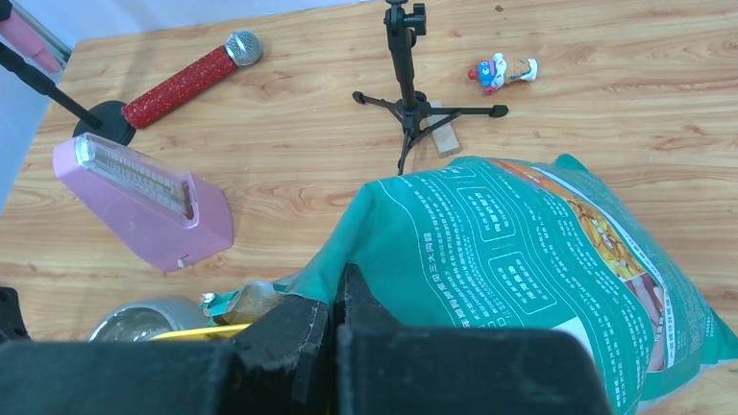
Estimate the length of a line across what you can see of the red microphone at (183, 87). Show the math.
True span ≈ 23.0 cm
Endpoints: (131, 123), (257, 38)
Span in pixels = √((257 − 131)² + (123 − 38)²) = 152 px
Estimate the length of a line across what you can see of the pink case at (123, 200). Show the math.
True span ≈ 20.1 cm
Endpoints: (55, 173), (230, 244)
Span in pixels = √((230 − 55)² + (244 − 173)²) = 189 px
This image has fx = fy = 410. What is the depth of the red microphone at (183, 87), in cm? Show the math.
Depth = focal length × true span / span in pixels = 410 × 23.0 / 152 = 62.0 cm
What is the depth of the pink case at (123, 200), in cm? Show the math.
Depth = focal length × true span / span in pixels = 410 × 20.1 / 189 = 43.6 cm
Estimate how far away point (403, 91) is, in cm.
43.0
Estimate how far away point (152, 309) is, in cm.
45.8
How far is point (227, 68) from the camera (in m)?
0.62
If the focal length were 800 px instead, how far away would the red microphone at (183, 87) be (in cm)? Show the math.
Depth = focal length × true span / span in pixels = 800 × 23.0 / 152 = 121.1 cm
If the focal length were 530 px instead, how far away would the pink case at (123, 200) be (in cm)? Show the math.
Depth = focal length × true span / span in pixels = 530 × 20.1 / 189 = 56.4 cm
